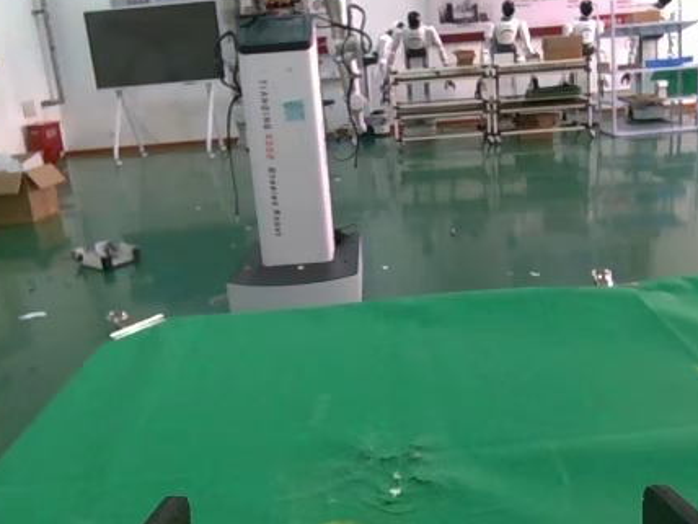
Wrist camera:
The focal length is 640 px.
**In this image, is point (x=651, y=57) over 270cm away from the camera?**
yes

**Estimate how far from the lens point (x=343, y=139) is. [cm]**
632cm

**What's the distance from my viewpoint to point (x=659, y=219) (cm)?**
353cm

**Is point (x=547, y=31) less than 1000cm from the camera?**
yes

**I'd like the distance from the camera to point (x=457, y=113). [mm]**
5964mm

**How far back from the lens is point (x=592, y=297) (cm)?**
77cm

